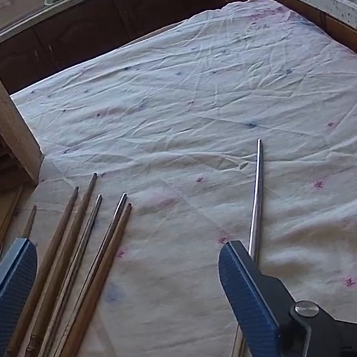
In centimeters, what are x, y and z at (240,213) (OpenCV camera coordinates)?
(4.4, 2.5, 23.1)

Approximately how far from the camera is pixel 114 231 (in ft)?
0.828

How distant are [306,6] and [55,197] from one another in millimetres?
447

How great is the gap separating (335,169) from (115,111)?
26.7 cm

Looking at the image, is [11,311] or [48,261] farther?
[48,261]

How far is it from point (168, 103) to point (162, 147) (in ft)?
0.262

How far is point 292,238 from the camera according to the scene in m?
0.202

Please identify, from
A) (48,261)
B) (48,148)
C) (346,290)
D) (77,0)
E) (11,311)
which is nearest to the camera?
(11,311)

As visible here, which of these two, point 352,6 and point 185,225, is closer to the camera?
point 185,225

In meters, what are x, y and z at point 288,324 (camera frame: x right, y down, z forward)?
(0.027, 0.035, 0.071)

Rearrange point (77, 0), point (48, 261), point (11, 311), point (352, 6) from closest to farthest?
point (11, 311), point (48, 261), point (352, 6), point (77, 0)

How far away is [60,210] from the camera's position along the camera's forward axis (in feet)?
0.953

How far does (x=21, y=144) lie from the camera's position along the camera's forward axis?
329mm

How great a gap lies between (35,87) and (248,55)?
1.296ft

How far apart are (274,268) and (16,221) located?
24.5cm

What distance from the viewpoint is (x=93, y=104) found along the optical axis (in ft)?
1.400

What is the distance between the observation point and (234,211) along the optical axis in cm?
23.4

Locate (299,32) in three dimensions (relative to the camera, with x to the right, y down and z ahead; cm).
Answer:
(17.4, -19.6, 40.0)

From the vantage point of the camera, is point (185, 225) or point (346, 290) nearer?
point (346, 290)

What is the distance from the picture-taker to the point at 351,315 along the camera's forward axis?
15.4cm

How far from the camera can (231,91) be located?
34.4 centimetres

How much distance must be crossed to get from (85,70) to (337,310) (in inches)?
20.17

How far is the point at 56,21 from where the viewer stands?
116.2cm
